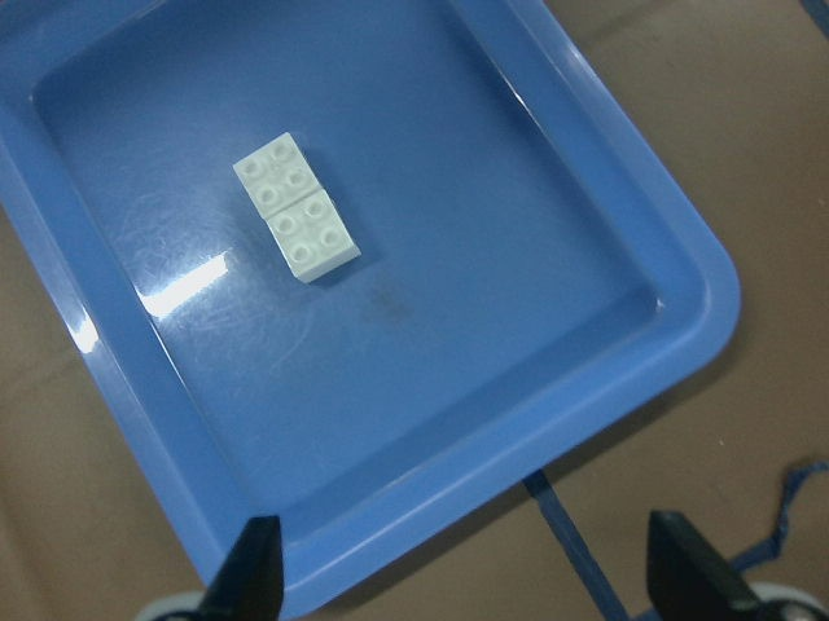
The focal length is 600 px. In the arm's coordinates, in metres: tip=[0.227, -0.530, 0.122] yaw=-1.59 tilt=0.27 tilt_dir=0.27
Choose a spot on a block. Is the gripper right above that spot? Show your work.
Block: pixel (308, 232)
Where the gripper would land: (465, 486)
Error right in the picture: about -0.070 m
Error up in the picture: about 0.116 m
Picture right, in the arm's axes = (cos(yaw), sin(yaw)) = (cos(-1.59), sin(-1.59)) = (-0.019, -1.000)
Picture up, in the arm's axes = (-sin(yaw), cos(yaw)) = (1.000, -0.019)
Move = error right * picture right + error up * picture up = -0.070 * (-0.019, -1.000) + 0.116 * (1.000, -0.019) = (0.117, 0.068) m
Target = tip + move = (0.227, -0.530) + (0.117, 0.068) = (0.344, -0.462) m
Distance to move = sqrt(0.117^2 + 0.068^2) = 0.135 m
Lined up (within 0.02 m)? 0.135 >= 0.02, so no
